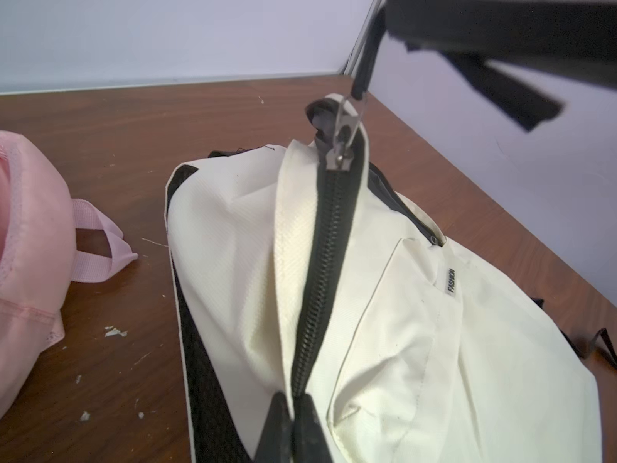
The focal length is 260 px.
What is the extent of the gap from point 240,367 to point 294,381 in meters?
0.028

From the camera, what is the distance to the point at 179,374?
0.182 meters

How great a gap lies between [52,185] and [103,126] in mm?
164

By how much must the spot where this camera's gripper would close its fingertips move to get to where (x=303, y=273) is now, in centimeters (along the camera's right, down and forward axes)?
(0.6, -3.8, 0.2)

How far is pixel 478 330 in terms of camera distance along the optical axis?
0.261 m

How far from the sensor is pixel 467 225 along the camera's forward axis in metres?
0.444

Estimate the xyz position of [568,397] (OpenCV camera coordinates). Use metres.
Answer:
(0.240, 0.144, 0.258)

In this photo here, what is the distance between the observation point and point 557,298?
41.0cm

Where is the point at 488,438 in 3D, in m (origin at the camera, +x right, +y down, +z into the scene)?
(0.136, 0.147, 0.205)

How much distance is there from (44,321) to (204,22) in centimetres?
40.9

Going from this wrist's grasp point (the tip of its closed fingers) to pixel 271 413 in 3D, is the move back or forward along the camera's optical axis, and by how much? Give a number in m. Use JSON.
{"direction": "back", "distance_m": 0.019}

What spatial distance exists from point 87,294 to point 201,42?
37.4cm

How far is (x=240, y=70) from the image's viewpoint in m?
0.457

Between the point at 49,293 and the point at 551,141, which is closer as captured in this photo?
the point at 49,293

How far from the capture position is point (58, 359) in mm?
160

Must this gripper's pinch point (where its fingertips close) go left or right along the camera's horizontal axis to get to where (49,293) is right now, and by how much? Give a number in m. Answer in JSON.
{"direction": "left", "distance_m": 0.153}

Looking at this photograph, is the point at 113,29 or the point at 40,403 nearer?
the point at 40,403

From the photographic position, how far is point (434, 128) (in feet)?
1.852

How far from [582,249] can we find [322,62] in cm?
57.6

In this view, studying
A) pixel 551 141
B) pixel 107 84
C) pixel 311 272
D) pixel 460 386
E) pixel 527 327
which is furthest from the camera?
pixel 551 141

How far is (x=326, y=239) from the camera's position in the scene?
96mm

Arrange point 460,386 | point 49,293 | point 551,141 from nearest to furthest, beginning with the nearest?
1. point 49,293
2. point 460,386
3. point 551,141

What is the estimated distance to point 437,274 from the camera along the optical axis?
0.273 m

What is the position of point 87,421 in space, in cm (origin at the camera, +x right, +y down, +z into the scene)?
(-14.1, 11.3, 15.0)

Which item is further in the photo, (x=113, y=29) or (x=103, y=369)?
(x=113, y=29)

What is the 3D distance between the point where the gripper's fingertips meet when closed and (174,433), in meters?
0.130

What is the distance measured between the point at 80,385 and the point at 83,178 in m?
0.182
